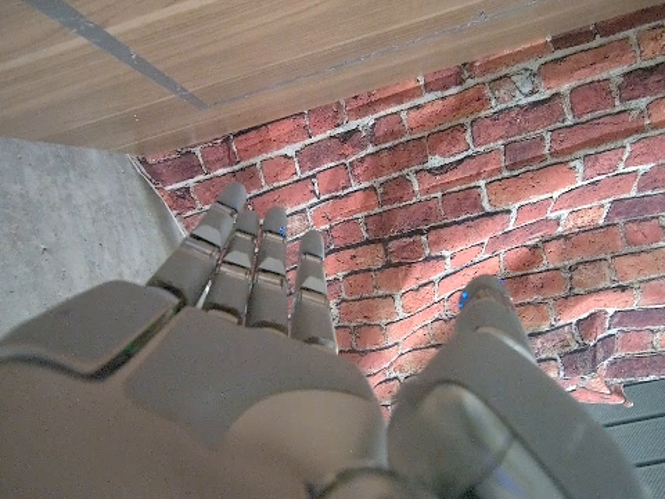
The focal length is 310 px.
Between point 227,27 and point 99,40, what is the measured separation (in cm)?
10.7

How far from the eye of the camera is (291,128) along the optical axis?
75.1cm

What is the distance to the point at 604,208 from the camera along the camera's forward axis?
2.736 ft

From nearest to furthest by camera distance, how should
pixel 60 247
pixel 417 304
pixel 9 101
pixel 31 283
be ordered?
pixel 9 101, pixel 31 283, pixel 60 247, pixel 417 304

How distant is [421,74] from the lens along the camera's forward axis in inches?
28.57

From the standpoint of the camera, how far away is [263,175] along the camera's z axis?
2.526ft

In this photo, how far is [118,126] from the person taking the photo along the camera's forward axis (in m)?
0.44

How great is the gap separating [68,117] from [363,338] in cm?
76.5

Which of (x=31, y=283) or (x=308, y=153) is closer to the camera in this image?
(x=31, y=283)

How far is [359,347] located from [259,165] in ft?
1.74

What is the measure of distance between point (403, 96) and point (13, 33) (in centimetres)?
72.1

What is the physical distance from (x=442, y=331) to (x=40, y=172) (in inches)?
36.79

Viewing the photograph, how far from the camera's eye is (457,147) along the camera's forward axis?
0.76 metres

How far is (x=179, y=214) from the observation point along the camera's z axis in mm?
759

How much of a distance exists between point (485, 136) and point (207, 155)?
2.166 ft

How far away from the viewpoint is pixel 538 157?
29.89 inches

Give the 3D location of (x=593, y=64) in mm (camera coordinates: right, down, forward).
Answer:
(545, -361, 737)

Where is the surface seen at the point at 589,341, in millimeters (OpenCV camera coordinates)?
(633, 215, 847)

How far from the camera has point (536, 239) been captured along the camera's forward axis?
33.82 inches

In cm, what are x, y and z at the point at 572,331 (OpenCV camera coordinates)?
(59.7, 19.4, 84.9)

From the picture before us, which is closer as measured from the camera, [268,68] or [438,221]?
[268,68]

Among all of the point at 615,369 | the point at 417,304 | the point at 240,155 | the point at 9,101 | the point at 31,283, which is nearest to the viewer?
the point at 9,101
